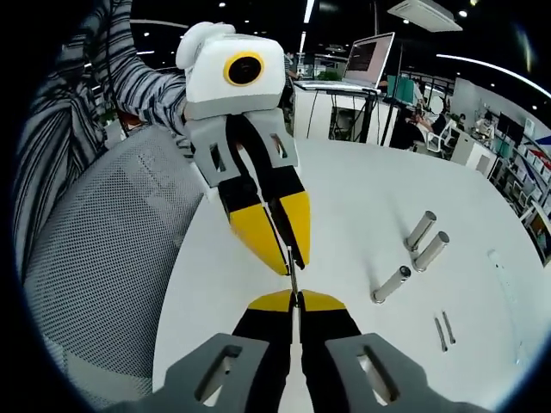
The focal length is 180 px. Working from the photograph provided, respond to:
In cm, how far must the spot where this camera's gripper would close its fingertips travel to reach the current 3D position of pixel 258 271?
8.2

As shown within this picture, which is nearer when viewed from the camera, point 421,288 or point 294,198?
point 294,198

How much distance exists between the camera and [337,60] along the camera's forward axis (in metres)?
3.484

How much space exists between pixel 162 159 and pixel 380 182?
41.0 centimetres

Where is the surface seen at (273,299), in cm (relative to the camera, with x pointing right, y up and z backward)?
(-0.8, -5.1, -9.5)

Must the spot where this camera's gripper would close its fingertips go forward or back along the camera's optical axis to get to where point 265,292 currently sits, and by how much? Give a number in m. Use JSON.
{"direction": "forward", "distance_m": 0.054}

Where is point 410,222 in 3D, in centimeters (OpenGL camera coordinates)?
(21.1, -2.0, -26.0)

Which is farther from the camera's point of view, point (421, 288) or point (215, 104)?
point (421, 288)

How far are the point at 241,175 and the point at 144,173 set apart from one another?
20.3cm

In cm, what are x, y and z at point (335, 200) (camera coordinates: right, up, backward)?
(8.1, 1.7, -29.6)

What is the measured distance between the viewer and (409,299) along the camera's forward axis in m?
0.164

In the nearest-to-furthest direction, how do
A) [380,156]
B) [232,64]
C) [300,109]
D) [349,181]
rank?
[232,64] → [349,181] → [380,156] → [300,109]

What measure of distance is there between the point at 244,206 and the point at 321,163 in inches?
12.60

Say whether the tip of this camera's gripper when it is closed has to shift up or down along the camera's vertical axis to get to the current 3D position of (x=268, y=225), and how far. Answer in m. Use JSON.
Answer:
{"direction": "up", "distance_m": 0.053}

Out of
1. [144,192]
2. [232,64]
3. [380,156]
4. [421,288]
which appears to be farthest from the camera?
[380,156]

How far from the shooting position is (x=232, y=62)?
0.082m

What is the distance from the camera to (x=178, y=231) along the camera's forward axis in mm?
248

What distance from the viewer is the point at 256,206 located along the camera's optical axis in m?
0.106

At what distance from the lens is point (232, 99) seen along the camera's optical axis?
4.42 inches

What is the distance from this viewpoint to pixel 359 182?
1.114 feet

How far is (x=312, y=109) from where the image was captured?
176.5 centimetres

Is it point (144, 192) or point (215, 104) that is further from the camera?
point (144, 192)

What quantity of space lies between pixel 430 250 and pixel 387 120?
5.846 feet

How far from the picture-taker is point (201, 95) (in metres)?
0.097

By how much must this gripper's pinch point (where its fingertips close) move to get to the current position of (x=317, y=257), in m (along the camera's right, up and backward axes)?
(0.033, 0.004, -0.089)

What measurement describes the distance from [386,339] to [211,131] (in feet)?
0.829
